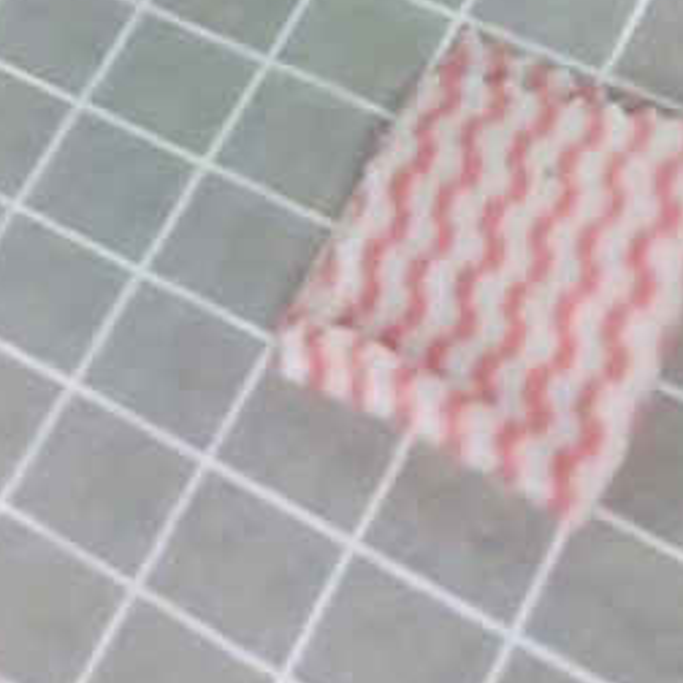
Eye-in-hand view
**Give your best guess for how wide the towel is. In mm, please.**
about 99 millimeters

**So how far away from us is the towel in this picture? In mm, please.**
about 466 millimeters

